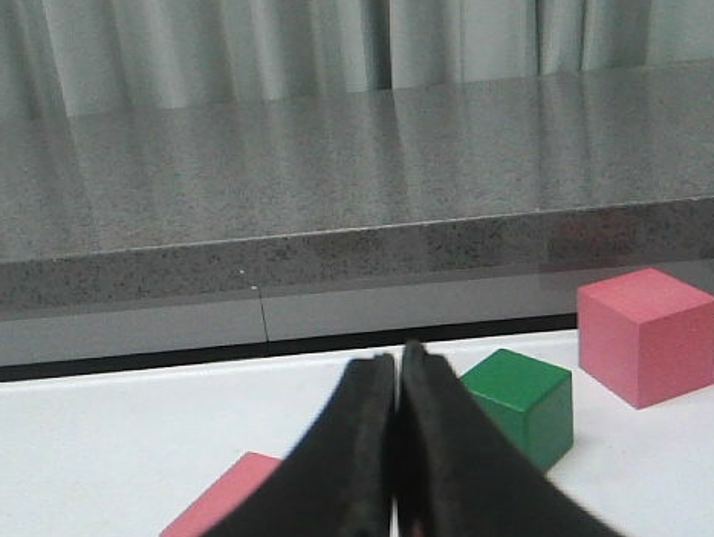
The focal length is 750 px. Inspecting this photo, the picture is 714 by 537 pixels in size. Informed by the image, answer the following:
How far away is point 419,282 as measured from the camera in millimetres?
552

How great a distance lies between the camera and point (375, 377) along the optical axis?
104mm

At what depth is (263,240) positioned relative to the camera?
0.533 meters

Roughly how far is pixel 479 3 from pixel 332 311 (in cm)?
64.5

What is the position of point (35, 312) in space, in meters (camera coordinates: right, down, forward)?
(-0.232, 0.031, 0.565)

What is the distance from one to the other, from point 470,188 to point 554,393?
226 mm

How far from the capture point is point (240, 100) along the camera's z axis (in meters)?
1.120

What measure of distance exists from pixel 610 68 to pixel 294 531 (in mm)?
1116

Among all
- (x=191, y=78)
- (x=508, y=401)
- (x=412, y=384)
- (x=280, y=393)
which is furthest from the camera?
(x=191, y=78)

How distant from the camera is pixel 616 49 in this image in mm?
1073

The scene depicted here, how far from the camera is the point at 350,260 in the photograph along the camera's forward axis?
539mm

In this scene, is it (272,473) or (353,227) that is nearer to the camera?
(272,473)

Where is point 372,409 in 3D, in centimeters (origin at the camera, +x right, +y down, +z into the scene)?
(0.2, 1.7, 9.4)

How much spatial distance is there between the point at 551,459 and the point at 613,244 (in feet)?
0.605

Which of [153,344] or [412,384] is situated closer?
[412,384]

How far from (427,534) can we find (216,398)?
45.6cm

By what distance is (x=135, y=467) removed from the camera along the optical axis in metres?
0.464

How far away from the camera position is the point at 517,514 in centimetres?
7.0

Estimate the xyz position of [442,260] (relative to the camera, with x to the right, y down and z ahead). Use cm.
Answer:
(6.1, -0.5, 53.7)

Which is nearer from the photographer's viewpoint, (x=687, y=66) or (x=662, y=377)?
(x=662, y=377)

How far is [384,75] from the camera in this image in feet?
3.580

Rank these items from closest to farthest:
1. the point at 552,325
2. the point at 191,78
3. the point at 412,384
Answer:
1. the point at 412,384
2. the point at 552,325
3. the point at 191,78

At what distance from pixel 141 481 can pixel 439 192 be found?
11.69 inches
